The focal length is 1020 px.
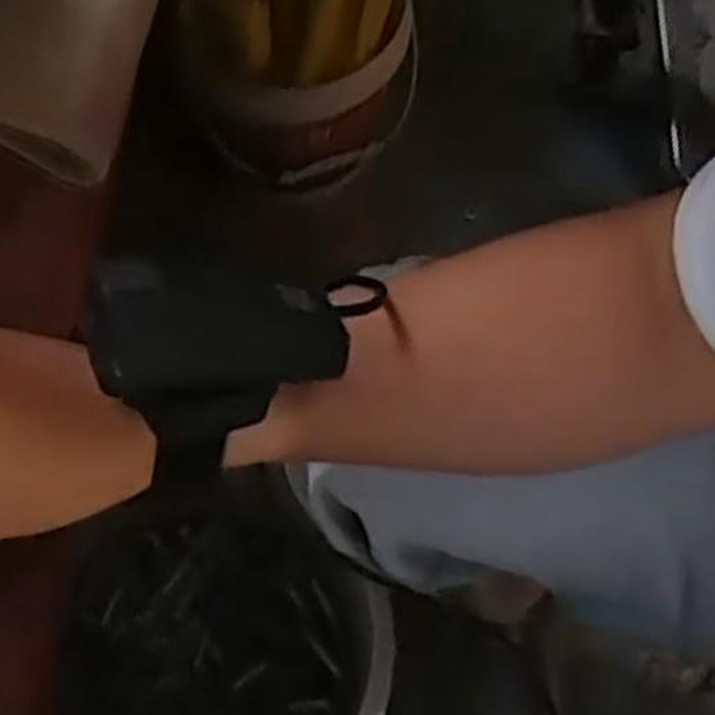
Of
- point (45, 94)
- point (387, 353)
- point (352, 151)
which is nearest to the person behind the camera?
point (387, 353)

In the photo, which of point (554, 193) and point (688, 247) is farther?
point (554, 193)

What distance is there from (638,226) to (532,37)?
27.70 inches

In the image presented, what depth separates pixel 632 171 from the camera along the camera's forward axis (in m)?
0.97

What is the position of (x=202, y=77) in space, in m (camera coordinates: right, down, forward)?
(-0.128, -0.231, 0.819)

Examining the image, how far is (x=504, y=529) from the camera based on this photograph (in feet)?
1.39

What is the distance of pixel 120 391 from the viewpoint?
25.7 cm

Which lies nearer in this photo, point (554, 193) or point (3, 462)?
point (3, 462)

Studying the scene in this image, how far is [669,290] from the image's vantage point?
0.34 m

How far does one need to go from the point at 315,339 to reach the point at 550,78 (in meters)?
0.77

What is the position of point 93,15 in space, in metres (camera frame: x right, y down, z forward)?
(-0.121, -0.157, 0.451)

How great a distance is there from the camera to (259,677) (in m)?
0.75

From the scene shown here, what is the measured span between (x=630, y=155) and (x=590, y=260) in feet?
2.21

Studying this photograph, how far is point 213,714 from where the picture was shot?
2.424ft

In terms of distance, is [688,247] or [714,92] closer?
[688,247]

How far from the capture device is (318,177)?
934mm

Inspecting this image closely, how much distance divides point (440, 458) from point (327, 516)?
9.0cm

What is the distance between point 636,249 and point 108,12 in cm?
26.3

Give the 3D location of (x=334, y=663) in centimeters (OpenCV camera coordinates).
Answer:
(-1.9, 22.5, 76.8)

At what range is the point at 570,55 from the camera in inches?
38.68

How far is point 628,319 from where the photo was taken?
342 millimetres

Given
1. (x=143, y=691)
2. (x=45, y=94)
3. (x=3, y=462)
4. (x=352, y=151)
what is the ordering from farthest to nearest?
(x=352, y=151) → (x=143, y=691) → (x=45, y=94) → (x=3, y=462)

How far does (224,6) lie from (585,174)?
1.245 ft
